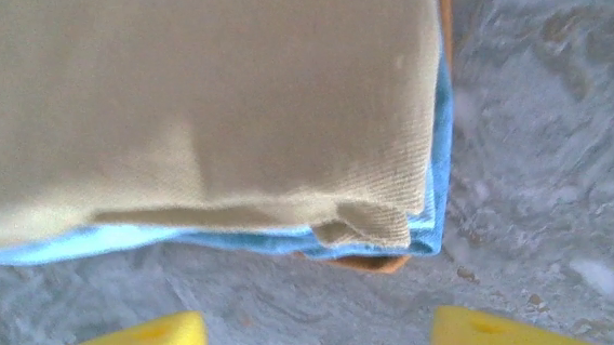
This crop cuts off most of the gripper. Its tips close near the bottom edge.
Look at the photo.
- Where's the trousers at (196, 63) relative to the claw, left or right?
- Left
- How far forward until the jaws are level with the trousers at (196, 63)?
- 0.09 m
